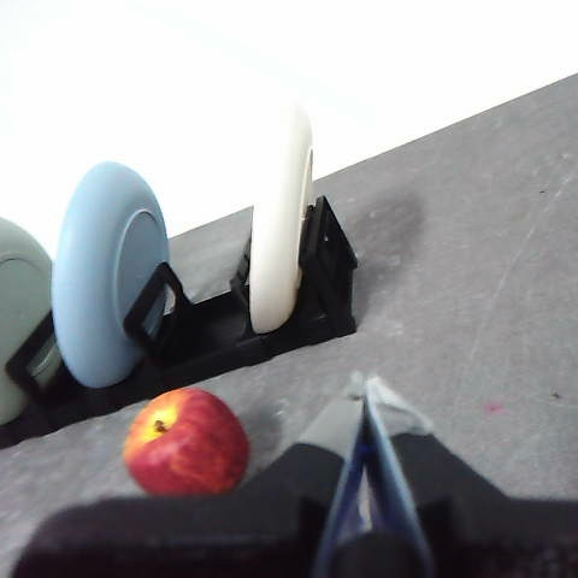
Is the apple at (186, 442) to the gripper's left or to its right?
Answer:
Left.
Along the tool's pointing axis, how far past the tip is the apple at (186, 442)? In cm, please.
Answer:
About 15 centimetres.
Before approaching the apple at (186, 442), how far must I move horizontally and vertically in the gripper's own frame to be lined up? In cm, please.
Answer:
Left 11 centimetres, then down 13 centimetres.
